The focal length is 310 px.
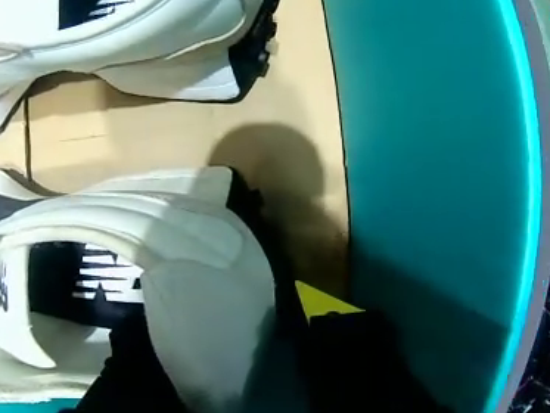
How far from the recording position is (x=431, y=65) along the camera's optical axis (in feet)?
0.295

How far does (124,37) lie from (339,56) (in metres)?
0.127

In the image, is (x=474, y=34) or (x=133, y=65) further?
(x=133, y=65)

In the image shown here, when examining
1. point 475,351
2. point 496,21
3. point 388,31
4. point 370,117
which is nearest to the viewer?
point 496,21

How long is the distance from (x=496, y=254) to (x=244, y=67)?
0.142 m

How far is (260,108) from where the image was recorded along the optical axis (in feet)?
0.585

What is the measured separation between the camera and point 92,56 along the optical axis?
0.087 m

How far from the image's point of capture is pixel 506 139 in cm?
6.4

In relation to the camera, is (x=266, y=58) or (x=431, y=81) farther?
(x=266, y=58)

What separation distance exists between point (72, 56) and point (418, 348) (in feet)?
0.589

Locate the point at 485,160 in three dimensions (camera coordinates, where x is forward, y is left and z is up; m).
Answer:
(0.074, -0.060, 0.011)

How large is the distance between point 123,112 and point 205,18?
0.102 metres

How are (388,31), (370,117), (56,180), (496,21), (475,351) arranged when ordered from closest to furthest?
1. (496,21)
2. (475,351)
3. (388,31)
4. (370,117)
5. (56,180)

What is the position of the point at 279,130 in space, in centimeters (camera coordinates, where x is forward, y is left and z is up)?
(18.2, -0.3, 4.5)

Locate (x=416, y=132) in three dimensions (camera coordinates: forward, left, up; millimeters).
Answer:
(109, -55, 27)

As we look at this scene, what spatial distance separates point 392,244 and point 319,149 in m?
0.075

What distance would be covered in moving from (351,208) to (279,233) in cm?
4.7

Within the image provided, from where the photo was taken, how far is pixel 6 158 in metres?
0.157

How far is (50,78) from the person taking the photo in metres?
0.156

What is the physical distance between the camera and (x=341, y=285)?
198mm

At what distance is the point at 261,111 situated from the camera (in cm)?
17.9

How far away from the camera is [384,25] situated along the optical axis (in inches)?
4.45

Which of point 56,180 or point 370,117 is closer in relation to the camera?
point 370,117
